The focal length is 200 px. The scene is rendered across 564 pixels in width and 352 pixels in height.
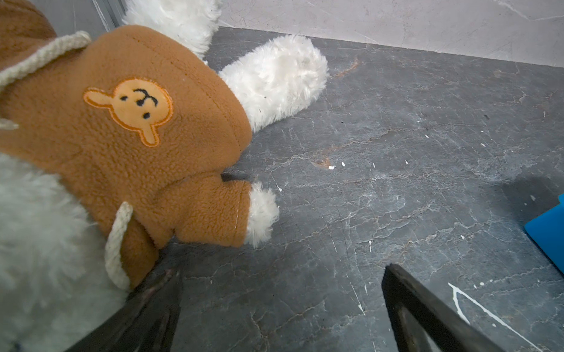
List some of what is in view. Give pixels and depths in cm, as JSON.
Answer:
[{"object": "toy bear", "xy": [188, 151], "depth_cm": 12.4}]

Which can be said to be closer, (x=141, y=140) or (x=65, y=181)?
(x=65, y=181)

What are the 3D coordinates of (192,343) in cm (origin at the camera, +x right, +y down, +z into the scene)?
(-5.5, 9.5, 13.0)

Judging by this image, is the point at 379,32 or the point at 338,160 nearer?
the point at 338,160

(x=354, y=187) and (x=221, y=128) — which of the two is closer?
(x=221, y=128)

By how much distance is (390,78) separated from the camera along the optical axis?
1.008 feet

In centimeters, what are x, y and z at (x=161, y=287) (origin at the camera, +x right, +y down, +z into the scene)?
(-4.8, 4.2, 8.5)

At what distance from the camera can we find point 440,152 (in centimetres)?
23.4

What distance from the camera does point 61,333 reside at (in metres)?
0.091

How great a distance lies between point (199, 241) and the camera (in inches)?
5.32

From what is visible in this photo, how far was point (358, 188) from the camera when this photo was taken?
0.199 metres

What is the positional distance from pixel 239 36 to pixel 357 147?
0.266m

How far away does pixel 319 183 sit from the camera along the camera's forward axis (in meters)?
0.198

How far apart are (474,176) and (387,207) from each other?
0.390ft

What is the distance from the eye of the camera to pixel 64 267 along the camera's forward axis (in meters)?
0.083

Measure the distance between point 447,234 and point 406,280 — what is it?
0.142m

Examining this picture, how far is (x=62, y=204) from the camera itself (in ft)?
0.282

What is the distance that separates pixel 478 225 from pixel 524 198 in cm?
7.6
